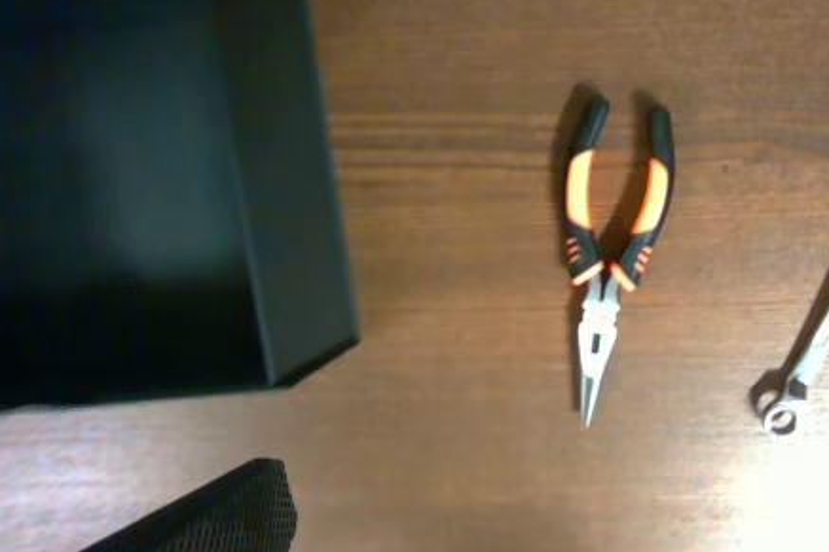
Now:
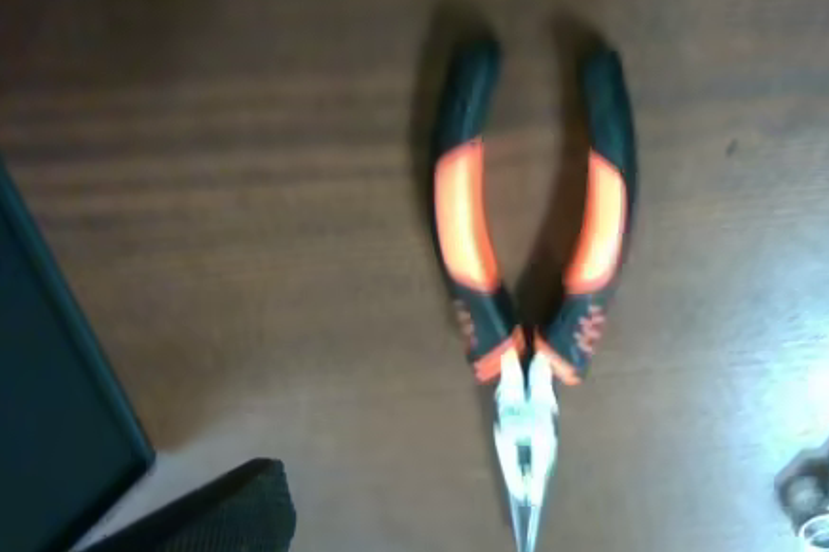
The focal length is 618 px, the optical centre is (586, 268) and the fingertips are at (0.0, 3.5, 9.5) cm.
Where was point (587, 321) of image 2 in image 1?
[642, 252]
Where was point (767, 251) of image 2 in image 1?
[744, 232]
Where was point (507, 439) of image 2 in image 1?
[586, 329]
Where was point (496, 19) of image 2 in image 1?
[606, 93]
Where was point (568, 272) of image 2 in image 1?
[634, 223]
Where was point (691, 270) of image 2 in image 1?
[700, 240]
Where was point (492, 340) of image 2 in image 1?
[588, 261]
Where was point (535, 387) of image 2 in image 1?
[607, 297]
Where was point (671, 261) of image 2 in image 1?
[689, 233]
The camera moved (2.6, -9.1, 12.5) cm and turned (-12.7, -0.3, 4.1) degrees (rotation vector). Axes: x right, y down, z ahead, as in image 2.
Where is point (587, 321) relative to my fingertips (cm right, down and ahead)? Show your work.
Same point in image 1: (642, 252)
Lens distortion: small
With the camera's turn undone = (642, 252) rotated by (12.7, 0.3, -4.1) degrees = (641, 108)
Disparity in y = 108 - 321 = -213 px
Pixels from centre = 108 - 268 = -160 px
Depth = (focal length * move down - pixels from centre * move ahead) / disparity = (618 * (-9.1) - (-160) * 12.5) / (-213) = (-5623.8 - (-2000)) / (-213) = -3623.8 / (-213) = 17.0 cm
Right of the camera = (x - centre x) * depth / focal length = (587 - 586) * 17.0 / 618 = 0.0 cm
Down from the camera = (y - centre y) * depth / focal length = (321 - 268) * 17.0 / 618 = 1.5 cm
From the fingertips = (right, down, depth) - fingertips = (0.0, 1.5, 17.0) - (0.0, 3.5, 9.5) = (0.0, -2.0, 7.5) cm
Between the fingers? no
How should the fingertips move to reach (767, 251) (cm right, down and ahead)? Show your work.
Same point in image 1: (744, 232)
Lens distortion: small
With the camera's turn undone = (744, 232) rotated by (12.7, 0.3, -4.1) degrees = (746, 78)
Disparity in y = 78 - 251 = -173 px
Pixels from centre = 78 - 268 = -190 px
Depth = (focal length * move down - pixels from centre * move ahead) / disparity = (618 * (-9.1) - (-190) * 12.5) / (-173) = (-5623.8 - (-2375)) / (-173) = -3248.8 / (-173) = 18.8 cm
Right of the camera = (x - centre x) * depth / focal length = (767 - 586) * 18.8 / 618 = 5.5 cm
Down from the camera = (y - centre y) * depth / focal length = (251 - 268) * 18.8 / 618 = -0.5 cm
From the fingertips = (right, down, depth) - fingertips = (5.5, -0.5, 18.8) - (0.0, 3.5, 9.5) = (5.5, -4.0, 9.3) cm
Between the fingers? no
